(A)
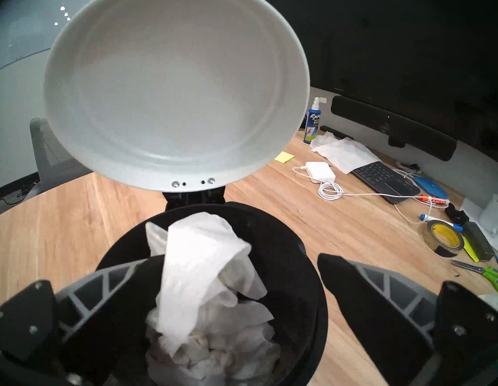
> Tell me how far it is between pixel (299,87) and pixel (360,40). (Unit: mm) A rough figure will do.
768 mm.
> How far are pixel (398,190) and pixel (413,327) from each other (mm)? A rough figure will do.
707 mm.
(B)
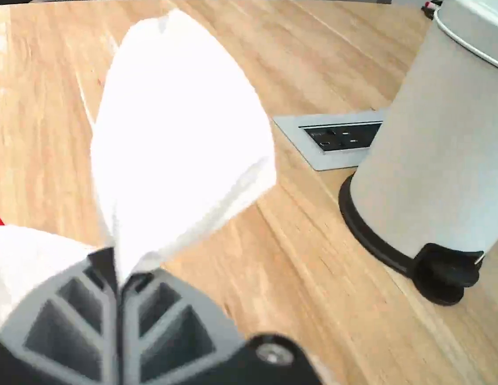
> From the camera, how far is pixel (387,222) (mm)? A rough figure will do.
492 mm.
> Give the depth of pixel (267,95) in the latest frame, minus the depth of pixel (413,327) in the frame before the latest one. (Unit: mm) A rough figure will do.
661 mm.
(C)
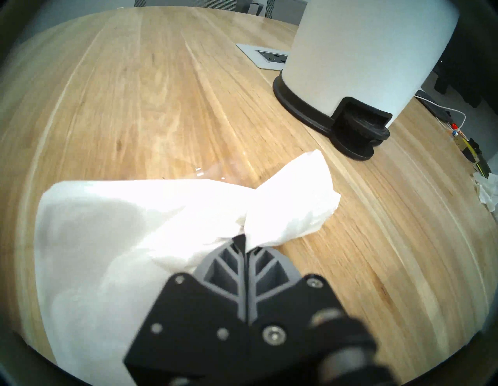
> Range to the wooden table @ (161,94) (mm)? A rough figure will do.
190 mm.
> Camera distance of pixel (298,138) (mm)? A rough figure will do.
201 mm.
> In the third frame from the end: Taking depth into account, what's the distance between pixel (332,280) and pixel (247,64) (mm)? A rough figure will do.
146 mm.
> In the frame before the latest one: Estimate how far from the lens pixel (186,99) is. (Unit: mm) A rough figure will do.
123 mm.
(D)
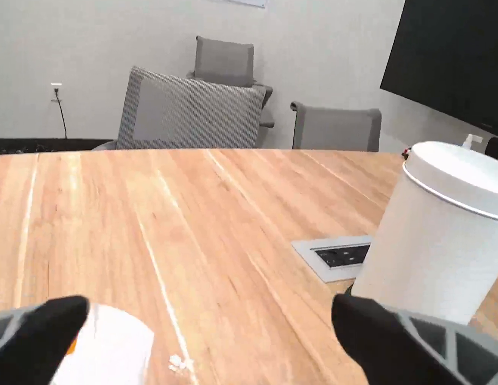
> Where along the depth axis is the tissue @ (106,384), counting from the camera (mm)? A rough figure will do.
211 mm.
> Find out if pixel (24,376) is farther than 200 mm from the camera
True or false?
False.
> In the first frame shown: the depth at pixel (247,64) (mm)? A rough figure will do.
146 mm.
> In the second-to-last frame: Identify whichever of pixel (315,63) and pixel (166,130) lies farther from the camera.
Pixel (315,63).
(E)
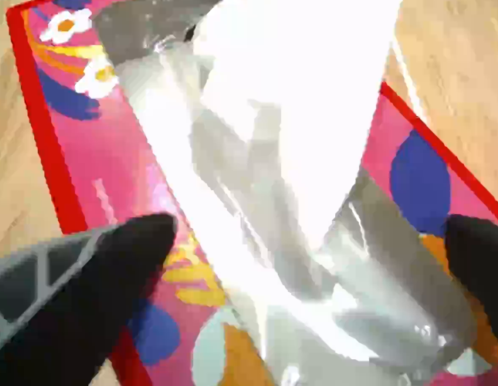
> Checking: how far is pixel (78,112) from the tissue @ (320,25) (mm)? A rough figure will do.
88 mm.
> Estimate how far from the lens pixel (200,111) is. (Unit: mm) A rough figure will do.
140 mm.
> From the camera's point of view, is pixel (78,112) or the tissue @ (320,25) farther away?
Pixel (78,112).
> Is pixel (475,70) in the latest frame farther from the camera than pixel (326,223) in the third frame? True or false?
True.
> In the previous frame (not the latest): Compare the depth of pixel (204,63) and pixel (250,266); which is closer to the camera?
Pixel (250,266).
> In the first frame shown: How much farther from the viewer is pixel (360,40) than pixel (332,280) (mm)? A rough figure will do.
564 mm.
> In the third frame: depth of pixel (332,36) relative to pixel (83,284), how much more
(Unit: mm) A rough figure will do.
76 mm.
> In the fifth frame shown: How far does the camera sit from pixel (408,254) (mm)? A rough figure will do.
117 mm.
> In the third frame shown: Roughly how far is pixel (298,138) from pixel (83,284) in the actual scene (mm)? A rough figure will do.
213 mm.
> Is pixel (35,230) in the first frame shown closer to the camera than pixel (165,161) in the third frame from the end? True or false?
False.
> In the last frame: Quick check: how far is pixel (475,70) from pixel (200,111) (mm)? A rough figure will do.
273 mm.
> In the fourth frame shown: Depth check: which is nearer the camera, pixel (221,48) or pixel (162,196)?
Pixel (162,196).
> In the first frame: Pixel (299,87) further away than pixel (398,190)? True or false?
False.
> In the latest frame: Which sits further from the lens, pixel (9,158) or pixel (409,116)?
Pixel (9,158).
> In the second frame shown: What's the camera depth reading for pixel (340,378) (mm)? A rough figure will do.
390 mm.
